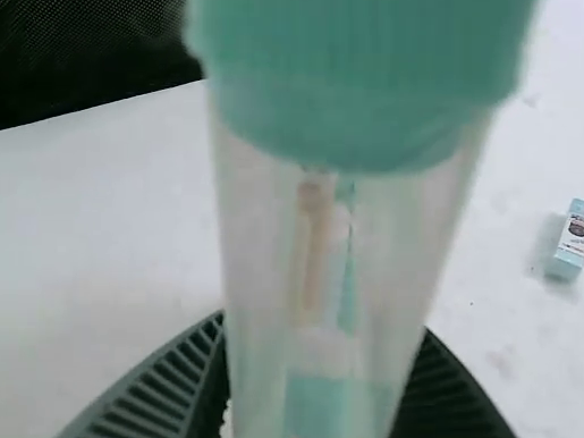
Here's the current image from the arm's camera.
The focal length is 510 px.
(1) Could you estimate how far the spot at pixel (87, 300) is from the camera? Give it in inches.
Solution: The depth is 10.6 inches.
(2) is the spot at pixel (575, 310) further away than 20 inches from cam
Solution: No.
(3) What depth would a depth sensor at the camera report for the spot at pixel (107, 339)? Give it in inches.
Solution: That's 9.9 inches.
(4) Could you figure out which of the spot at pixel (189, 167) and the spot at pixel (539, 317) is farther away?
Solution: The spot at pixel (189, 167) sits farther back.
(5) I wonder if the spot at pixel (476, 289) is further away from the camera than the spot at pixel (151, 143).
Solution: No.
(6) How far is the spot at pixel (539, 317) from the spot at pixel (476, 289)? Give it in inches.
Solution: Roughly 1.1 inches.
